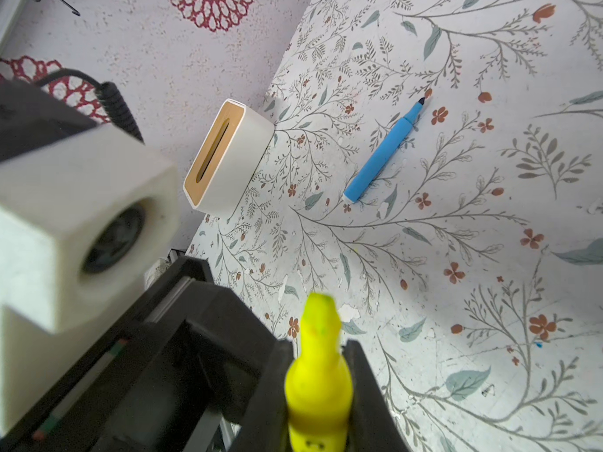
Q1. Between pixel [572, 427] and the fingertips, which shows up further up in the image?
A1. the fingertips

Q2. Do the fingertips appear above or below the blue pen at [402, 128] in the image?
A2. below

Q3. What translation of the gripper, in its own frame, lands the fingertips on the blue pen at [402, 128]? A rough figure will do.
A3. right by 9 centimetres / up by 1 centimetre / forward by 22 centimetres

